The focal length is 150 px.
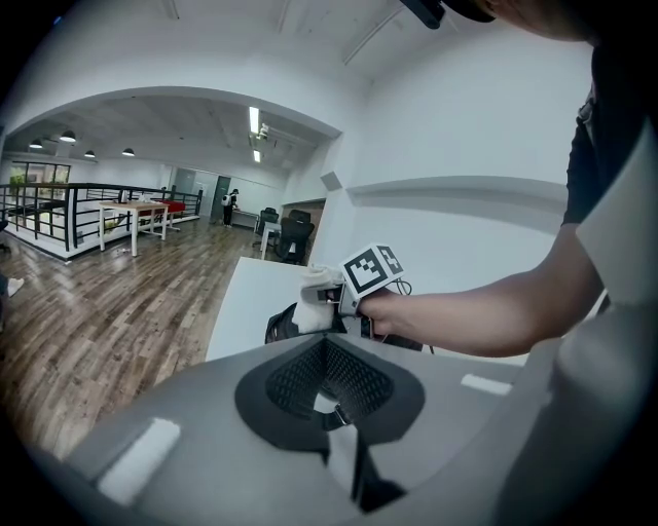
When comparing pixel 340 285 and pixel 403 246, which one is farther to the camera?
pixel 403 246

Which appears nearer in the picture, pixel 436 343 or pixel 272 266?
pixel 436 343

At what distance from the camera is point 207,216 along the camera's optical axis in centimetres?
480.3

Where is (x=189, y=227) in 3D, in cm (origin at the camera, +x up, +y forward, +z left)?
(100.1, 384.5, 408.4)

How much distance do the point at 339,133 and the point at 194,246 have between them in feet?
10.789

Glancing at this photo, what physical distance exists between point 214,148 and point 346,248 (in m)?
6.143

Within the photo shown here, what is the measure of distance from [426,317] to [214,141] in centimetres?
702.7

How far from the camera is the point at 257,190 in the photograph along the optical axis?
521.8 centimetres

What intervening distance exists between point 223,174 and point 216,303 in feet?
17.441

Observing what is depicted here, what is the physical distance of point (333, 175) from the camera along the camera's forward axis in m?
1.555

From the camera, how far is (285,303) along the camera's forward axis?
0.498m

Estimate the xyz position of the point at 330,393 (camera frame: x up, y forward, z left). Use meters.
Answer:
(-0.235, 0.221, -0.013)

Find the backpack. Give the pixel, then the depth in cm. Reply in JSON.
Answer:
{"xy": [280, 327], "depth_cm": 33.9}

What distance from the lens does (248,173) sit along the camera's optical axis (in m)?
4.899

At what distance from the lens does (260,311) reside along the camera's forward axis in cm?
41.9

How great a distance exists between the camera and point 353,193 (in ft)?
5.350

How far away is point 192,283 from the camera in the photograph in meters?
1.572

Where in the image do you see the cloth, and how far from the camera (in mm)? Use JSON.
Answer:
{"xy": [307, 310], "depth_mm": 314}

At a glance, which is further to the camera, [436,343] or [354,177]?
[354,177]
